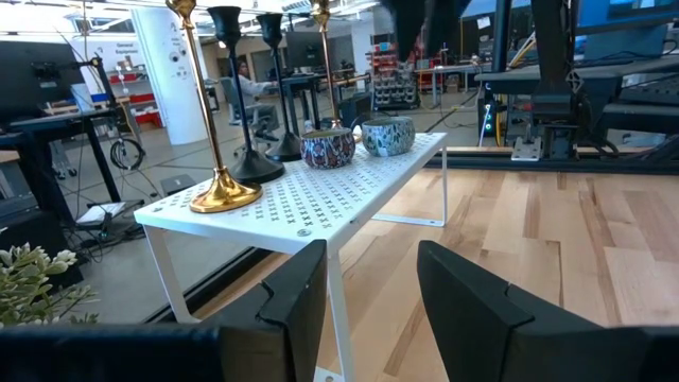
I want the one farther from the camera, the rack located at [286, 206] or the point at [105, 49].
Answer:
point at [105, 49]
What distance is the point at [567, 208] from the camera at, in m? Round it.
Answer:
0.45
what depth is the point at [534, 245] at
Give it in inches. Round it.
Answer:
16
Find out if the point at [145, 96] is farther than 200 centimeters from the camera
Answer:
yes
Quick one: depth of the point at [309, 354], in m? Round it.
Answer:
0.08
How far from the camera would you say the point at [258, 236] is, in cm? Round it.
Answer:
26
